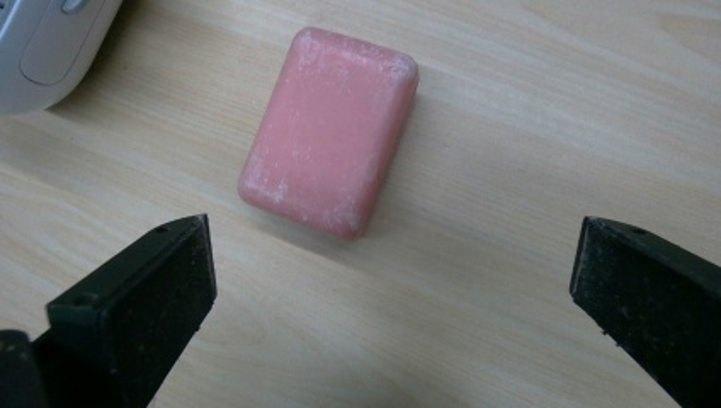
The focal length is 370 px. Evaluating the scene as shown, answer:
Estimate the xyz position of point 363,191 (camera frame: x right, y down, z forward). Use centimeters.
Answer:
(0.1, -0.5, 13.9)

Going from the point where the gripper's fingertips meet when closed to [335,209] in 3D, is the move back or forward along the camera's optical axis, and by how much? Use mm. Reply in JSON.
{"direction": "forward", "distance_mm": 26}

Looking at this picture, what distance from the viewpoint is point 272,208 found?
0.469ft

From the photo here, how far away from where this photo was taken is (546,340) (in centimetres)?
15.2

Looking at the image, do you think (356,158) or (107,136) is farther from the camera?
(107,136)

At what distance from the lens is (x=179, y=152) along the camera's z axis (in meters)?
0.180

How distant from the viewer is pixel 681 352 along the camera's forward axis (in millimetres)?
66

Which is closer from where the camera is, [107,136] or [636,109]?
[636,109]

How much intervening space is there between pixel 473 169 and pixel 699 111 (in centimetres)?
9.3

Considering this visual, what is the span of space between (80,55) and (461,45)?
0.168 m

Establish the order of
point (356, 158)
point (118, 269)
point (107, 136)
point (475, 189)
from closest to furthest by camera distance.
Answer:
1. point (118, 269)
2. point (356, 158)
3. point (475, 189)
4. point (107, 136)

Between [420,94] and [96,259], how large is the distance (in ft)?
0.579

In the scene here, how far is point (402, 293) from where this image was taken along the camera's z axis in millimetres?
161

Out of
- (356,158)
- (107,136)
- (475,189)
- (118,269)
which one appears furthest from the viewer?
(107,136)

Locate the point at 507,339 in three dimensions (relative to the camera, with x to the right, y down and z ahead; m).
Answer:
(0.062, 0.057, 0.154)

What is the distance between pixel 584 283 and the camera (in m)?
0.089

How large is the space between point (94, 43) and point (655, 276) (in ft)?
0.715

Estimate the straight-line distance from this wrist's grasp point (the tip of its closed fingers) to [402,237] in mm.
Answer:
52

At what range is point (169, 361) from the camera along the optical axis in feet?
0.239

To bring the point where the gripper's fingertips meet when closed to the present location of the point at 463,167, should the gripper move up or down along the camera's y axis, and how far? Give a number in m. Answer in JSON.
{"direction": "up", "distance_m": 0.022}

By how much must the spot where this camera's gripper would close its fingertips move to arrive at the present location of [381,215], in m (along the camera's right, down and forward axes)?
(0.001, -0.001, 0.052)

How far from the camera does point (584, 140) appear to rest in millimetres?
156

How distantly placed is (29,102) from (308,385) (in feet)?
0.557

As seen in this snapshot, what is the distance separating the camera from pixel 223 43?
181 mm

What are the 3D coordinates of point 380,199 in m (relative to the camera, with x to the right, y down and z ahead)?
(0.009, -0.002, 0.165)

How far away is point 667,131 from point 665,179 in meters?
0.020
